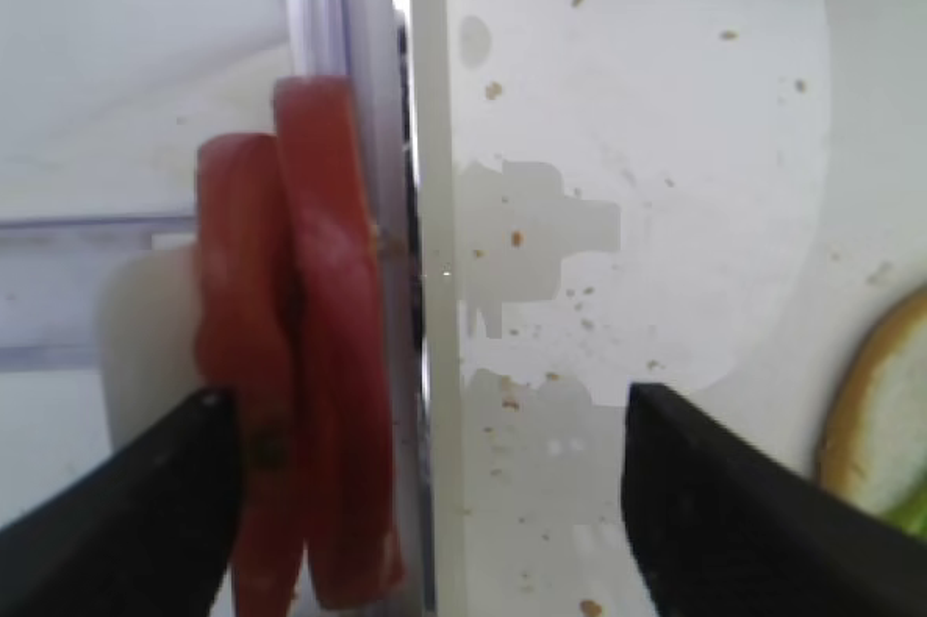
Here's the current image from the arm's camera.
fingertip distance (the tray at (x=630, y=238)):
7.6 centimeters
left-right and up-down from the gripper axis to the upright tomato slices at (x=304, y=349):
left by 2.0 centimeters; up by 1.5 centimeters
camera depth of the upright tomato slices at (x=304, y=349):
11.8 centimeters
